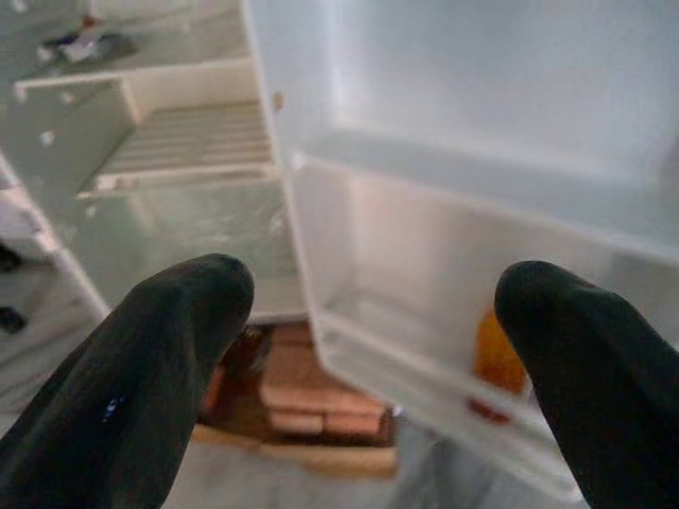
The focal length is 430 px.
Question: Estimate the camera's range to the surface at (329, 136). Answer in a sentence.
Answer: The surface at (329, 136) has a depth from the camera of 16.0 inches.

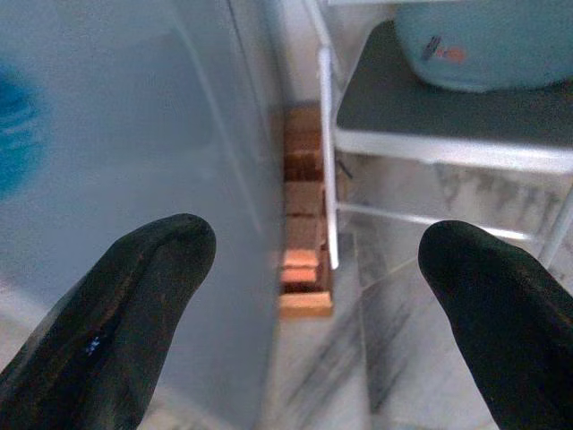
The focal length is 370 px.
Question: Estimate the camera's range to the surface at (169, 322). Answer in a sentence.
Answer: The surface at (169, 322) has a depth from the camera of 3.2 inches.

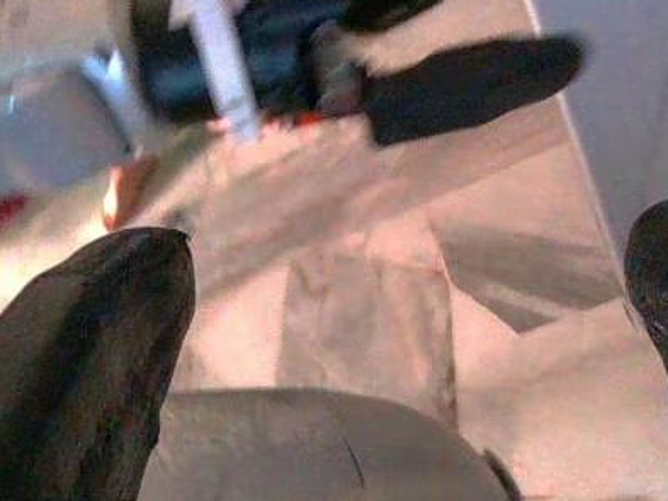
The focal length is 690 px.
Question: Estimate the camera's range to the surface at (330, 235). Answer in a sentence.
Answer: The surface at (330, 235) has a depth from the camera of 44.6 inches.

